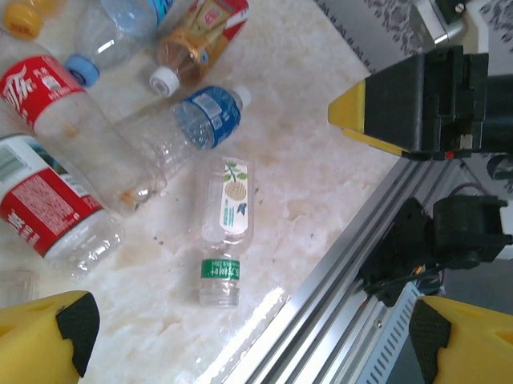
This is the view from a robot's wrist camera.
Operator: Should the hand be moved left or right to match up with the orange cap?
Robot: left
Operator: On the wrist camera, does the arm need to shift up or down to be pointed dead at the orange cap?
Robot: up
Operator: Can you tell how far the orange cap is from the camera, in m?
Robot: around 0.305 m
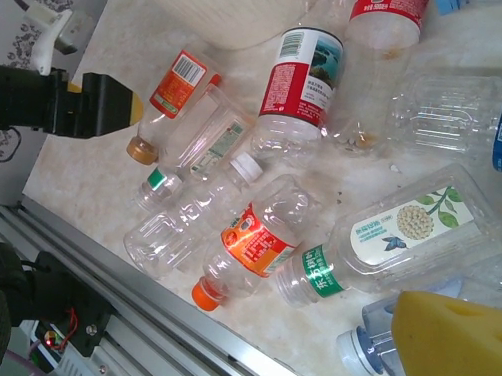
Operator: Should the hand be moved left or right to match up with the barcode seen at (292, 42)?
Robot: right
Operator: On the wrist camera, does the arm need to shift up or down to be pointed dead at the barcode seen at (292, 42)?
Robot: up
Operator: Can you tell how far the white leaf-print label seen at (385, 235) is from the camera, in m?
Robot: around 0.273 m
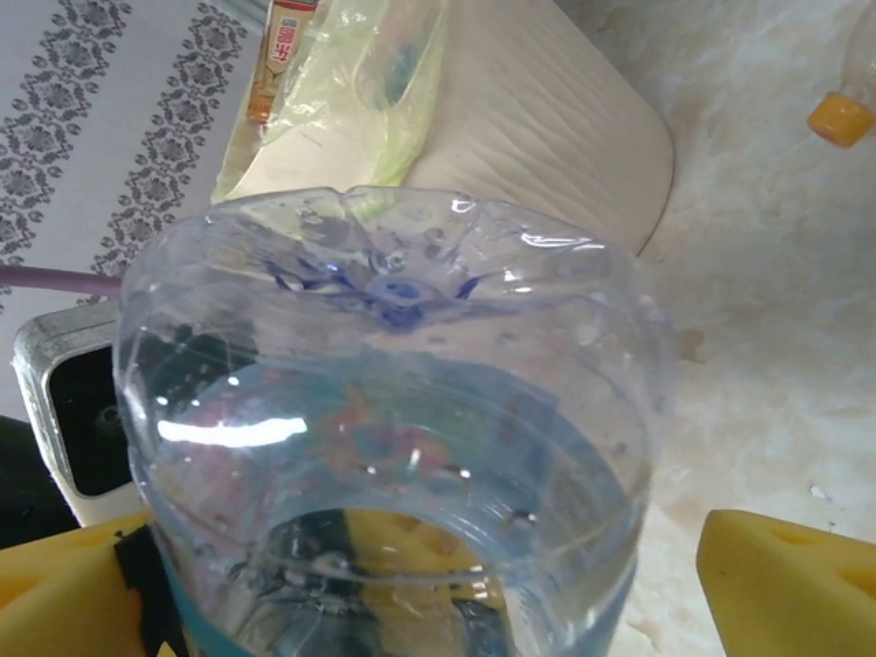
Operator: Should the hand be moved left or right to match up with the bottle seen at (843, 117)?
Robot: right
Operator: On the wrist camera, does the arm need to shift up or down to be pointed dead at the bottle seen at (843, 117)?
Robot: up
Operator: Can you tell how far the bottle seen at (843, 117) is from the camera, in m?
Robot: around 0.305 m
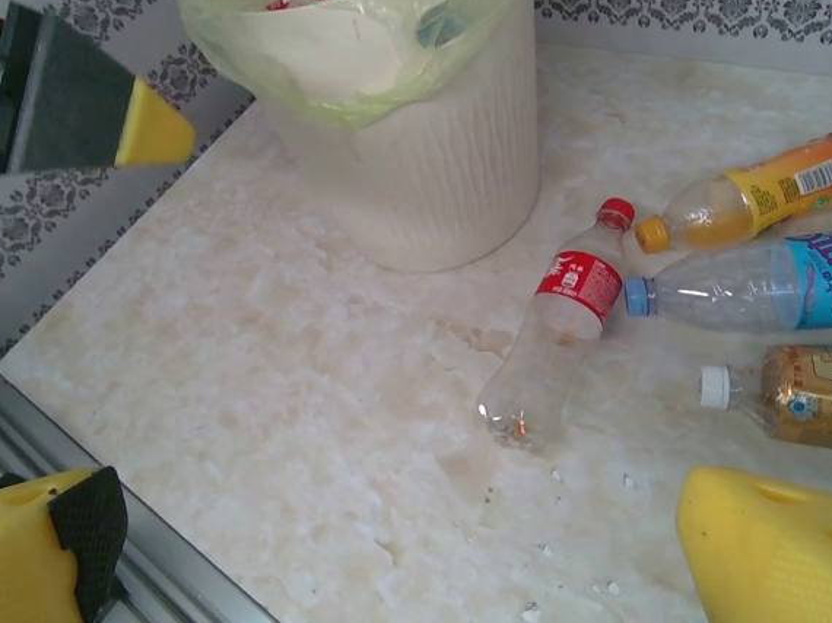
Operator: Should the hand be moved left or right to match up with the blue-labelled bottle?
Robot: right
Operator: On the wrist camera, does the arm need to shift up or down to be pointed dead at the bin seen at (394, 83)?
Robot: up
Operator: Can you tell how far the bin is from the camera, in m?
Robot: around 0.379 m
